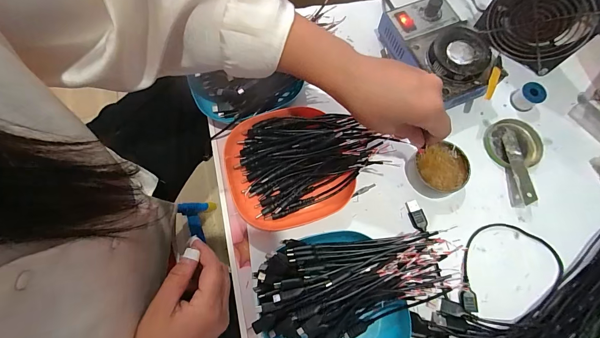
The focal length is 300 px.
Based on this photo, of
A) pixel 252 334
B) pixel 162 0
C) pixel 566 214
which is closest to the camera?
pixel 162 0

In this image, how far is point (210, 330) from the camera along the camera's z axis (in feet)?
0.893

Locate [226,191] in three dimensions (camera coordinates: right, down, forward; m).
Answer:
(-0.088, 0.027, 0.359)

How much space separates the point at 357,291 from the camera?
28.9cm

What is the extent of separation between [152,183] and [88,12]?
0.282 m

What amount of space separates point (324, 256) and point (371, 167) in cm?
13.1

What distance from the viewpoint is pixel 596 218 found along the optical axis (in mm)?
352

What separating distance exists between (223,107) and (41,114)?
0.650ft

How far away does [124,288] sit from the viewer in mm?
265

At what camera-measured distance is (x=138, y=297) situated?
0.279m

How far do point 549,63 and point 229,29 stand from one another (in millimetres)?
424

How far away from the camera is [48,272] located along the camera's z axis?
0.203 metres

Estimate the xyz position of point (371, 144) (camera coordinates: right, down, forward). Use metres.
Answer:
(0.079, -0.027, 0.334)

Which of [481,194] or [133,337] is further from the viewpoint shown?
[481,194]

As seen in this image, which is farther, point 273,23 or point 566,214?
point 566,214

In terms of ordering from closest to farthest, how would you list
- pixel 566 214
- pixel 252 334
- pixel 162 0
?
pixel 162 0, pixel 252 334, pixel 566 214

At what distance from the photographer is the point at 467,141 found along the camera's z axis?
0.392 meters

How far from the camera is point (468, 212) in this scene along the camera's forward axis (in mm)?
359

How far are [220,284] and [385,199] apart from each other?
20.7 centimetres

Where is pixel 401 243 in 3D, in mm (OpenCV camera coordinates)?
(102, 75, 305)

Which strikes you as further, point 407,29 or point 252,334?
point 407,29

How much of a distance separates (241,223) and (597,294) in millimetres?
391

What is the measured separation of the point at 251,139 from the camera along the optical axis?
0.365m
